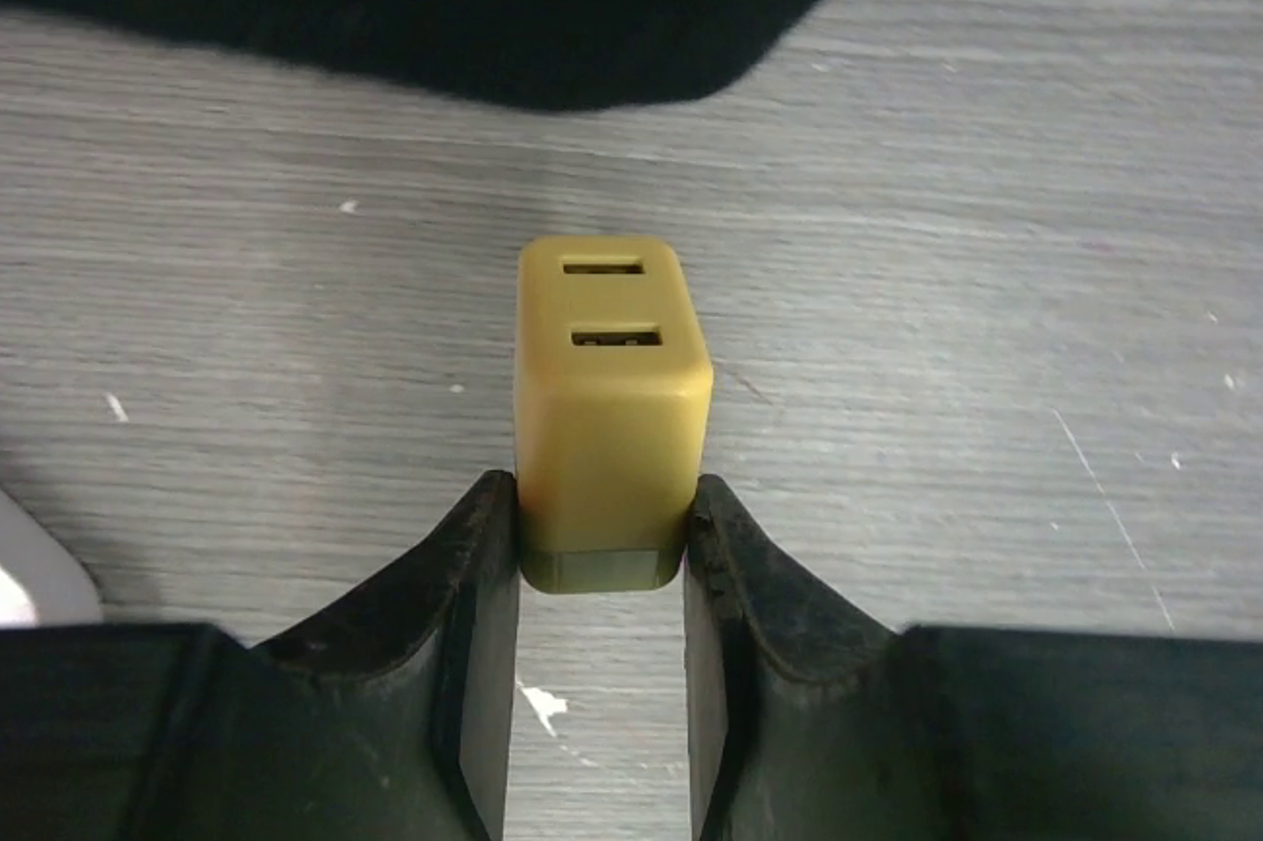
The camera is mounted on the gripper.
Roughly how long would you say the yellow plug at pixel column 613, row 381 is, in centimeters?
5.4
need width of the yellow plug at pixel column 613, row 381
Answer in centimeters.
2.5
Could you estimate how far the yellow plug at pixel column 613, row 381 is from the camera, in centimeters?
10.8
